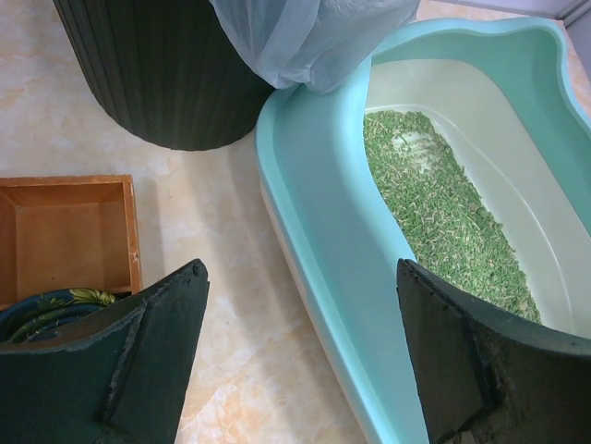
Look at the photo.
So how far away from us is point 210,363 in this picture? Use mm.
306 mm
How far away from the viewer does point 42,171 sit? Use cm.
30.1 cm
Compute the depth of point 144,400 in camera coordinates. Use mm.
90 mm
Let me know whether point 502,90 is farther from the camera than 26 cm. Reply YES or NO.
YES
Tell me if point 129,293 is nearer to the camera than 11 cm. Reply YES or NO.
NO
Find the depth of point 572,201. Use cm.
38.8 cm
